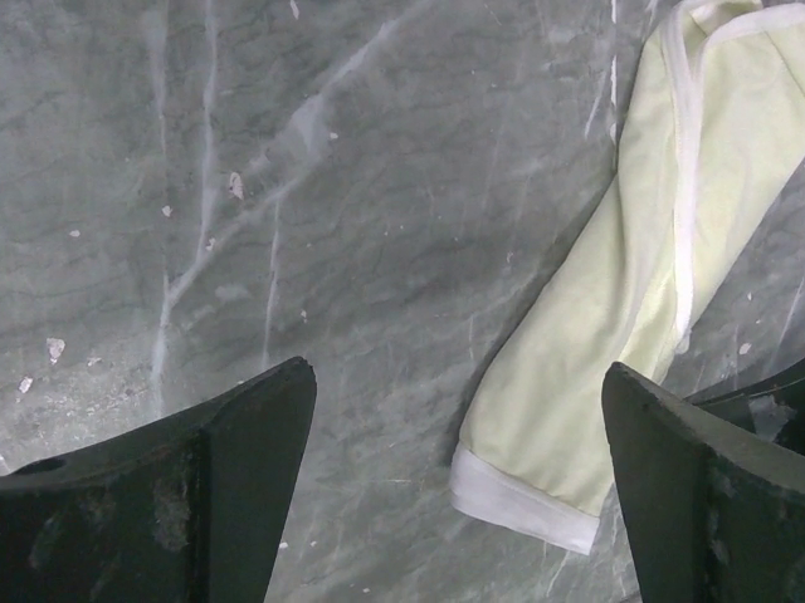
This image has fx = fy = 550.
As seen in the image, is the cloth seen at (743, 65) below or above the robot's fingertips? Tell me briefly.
In the image, the cloth seen at (743, 65) is above the robot's fingertips.
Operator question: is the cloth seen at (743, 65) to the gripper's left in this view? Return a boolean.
false
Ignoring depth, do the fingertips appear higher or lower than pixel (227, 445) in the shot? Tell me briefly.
The fingertips are higher in the shot.
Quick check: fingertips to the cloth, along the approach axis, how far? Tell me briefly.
Approximately 4.7 in.
